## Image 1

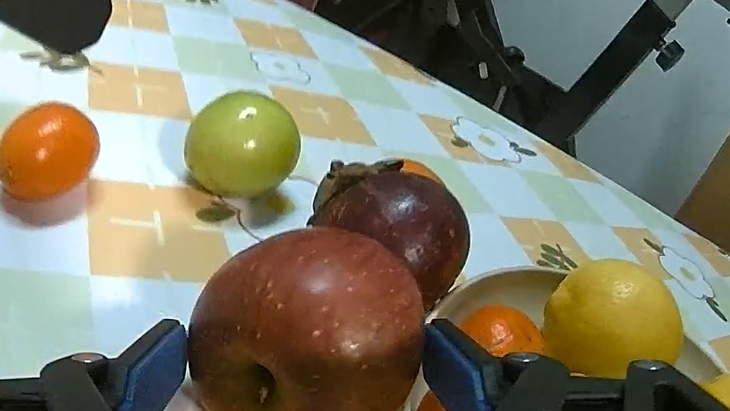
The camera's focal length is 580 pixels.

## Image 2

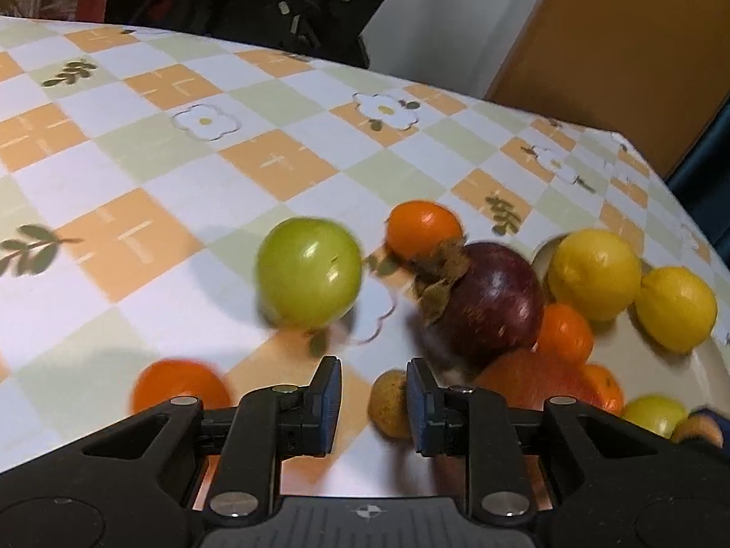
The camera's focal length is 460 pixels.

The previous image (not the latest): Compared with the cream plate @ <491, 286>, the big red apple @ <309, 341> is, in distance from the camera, closer.
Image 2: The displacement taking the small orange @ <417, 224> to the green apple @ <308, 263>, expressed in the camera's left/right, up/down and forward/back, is 48 millimetres left, 19 millimetres down and 60 millimetres back.
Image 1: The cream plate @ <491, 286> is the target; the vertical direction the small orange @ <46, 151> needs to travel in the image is down.
